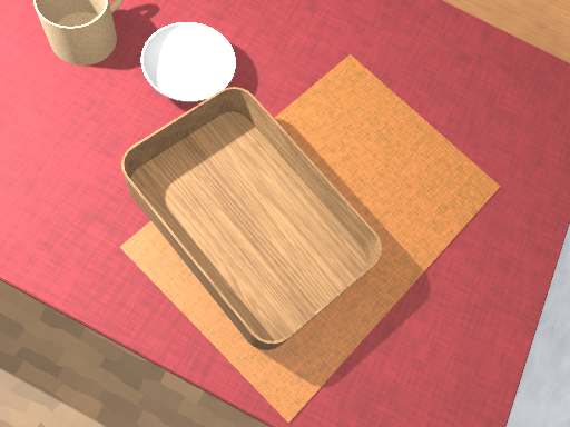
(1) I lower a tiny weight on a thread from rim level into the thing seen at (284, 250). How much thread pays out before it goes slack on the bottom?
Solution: 5.5cm
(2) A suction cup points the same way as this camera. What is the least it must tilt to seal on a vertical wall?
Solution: 68 degrees
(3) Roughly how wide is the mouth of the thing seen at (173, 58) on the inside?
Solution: 11.5cm
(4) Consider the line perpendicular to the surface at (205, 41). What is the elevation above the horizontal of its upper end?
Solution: 46 degrees
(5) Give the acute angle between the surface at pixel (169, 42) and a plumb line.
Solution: 47 degrees
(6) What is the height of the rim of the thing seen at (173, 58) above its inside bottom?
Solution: 2.5cm
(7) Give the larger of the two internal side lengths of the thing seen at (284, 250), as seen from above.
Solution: 27.5cm
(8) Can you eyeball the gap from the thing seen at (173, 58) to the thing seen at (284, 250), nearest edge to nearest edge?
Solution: 1.2cm
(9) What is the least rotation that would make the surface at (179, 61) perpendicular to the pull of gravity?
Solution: 0 degrees
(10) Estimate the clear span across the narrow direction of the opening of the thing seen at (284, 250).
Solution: 17.9cm
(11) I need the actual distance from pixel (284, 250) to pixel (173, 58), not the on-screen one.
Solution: 30.3cm
